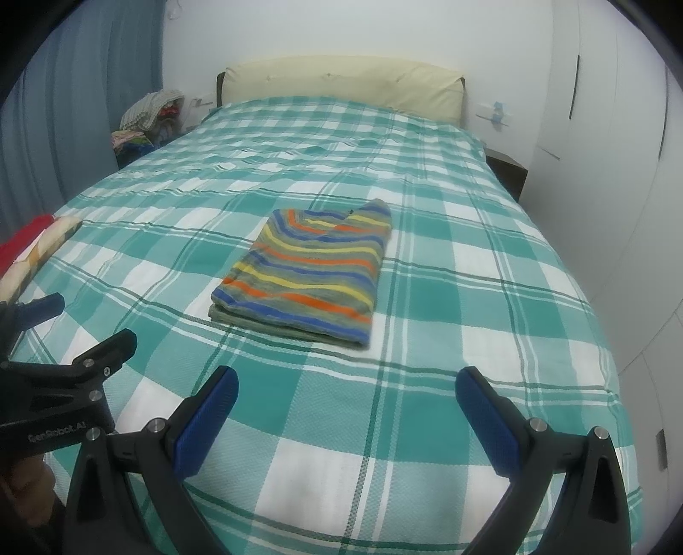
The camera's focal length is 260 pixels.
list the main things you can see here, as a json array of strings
["bed", "checked bedspread", "folded striped cloth", "headboard", "curtain", "white cabinet doors", "pile of fabric", "gripper jaws"]

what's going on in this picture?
a folded striped cloth lies on a bed with a green and white checked cover, with black and blue gripper jaws in the foreground.

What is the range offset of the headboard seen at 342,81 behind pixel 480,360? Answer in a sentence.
How much farther the headboard seen at 342,81 is than pixel 480,360 from the camera: 94.0 cm.

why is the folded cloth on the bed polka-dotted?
it's not polka-dotted, it has stripes.

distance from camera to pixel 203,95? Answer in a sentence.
In this image, the depth of pixel 203,95 is roughly 146.8 cm.

